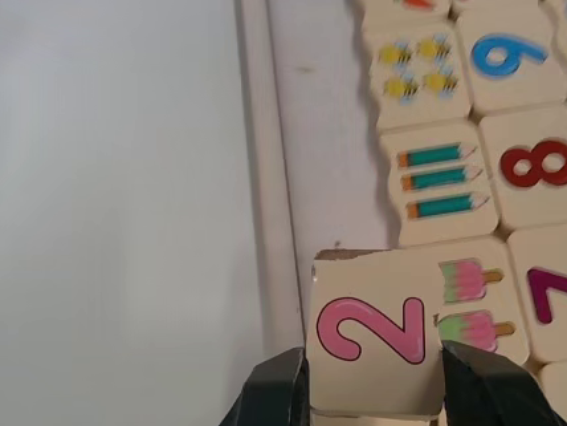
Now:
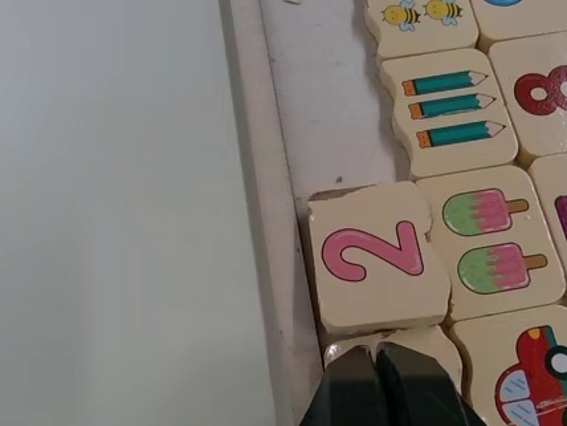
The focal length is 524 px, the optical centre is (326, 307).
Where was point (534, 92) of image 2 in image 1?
[518, 165]
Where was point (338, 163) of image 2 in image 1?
[338, 227]
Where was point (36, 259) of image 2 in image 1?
[80, 308]
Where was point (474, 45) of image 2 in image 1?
[467, 118]
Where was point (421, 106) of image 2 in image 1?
[413, 178]
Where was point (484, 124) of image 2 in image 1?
[468, 196]
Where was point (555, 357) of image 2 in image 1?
hidden
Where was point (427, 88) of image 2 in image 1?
[419, 160]
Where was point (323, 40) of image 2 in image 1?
[330, 109]
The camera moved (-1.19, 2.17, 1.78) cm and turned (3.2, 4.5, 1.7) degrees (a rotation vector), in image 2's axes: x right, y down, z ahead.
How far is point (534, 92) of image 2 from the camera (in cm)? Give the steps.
Same point in image 1: (518, 165)
Lens distortion: small
With the camera's turn undone = (518, 165) rotated by (-3.2, -4.5, -1.7) degrees = (467, 194)
Disparity in y = 194 - 92 = 102 px
Pixels from centre = 194 - 307 = -113 px
Depth = (focal length * move down - pixels from centre * move ahead) / disparity = (524 * 2.17 - (-113) * 1.78) / 102 = (1137.08 - (-201.14)) / 102 = 1338.22 / 102 = 13.1 cm
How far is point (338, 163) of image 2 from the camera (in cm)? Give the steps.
Same point in image 1: (338, 227)
Lens distortion: small
With the camera's turn undone = (338, 227) rotated by (-3.2, -4.5, -1.7) degrees = (295, 257)
Disparity in y = 257 - 163 = 94 px
Pixels from centre = 257 - 307 = -50 px
Depth = (focal length * move down - pixels from centre * move ahead) / disparity = (524 * 2.17 - (-50) * 1.78) / 94 = (1137.08 - (-89)) / 94 = 1226.08 / 94 = 13.0 cm
